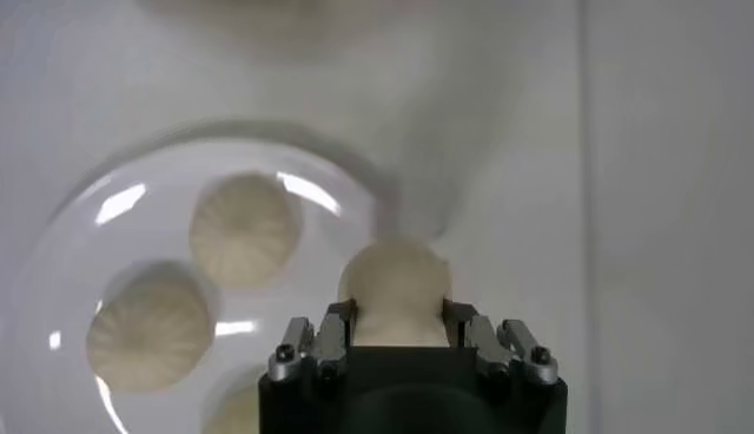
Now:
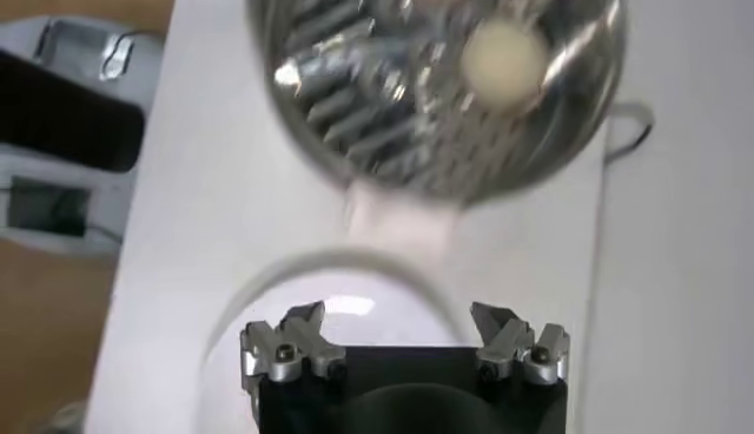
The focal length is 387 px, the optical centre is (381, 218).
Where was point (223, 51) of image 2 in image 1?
out of view
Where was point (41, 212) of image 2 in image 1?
out of view
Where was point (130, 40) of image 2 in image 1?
out of view
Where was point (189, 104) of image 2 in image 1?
out of view
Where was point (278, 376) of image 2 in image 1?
on the gripper
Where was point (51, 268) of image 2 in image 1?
out of view
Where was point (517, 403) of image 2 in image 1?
on the gripper
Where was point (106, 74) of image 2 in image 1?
out of view
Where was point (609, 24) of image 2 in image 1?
out of view
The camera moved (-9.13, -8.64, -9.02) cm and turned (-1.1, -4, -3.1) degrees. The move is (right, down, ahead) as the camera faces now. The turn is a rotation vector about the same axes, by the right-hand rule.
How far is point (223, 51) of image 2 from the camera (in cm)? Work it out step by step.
Match in image 1: out of view, so can't triangulate
Estimated depth ≈ 46.8 cm
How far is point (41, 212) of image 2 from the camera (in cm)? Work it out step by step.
Match in image 1: out of view, so can't triangulate
Estimated depth ≈ 88.2 cm
